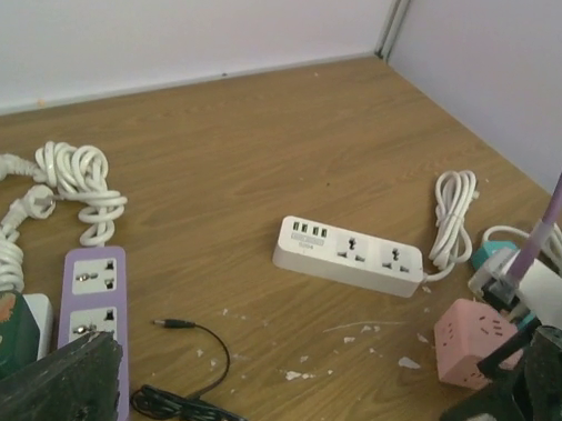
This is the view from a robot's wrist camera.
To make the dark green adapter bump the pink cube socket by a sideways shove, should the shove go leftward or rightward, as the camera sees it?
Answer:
Rightward.
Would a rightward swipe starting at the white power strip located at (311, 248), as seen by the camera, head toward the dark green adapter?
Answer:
No.
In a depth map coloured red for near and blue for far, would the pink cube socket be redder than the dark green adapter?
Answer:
No.
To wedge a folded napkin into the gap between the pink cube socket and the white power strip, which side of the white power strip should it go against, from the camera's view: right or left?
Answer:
Right.
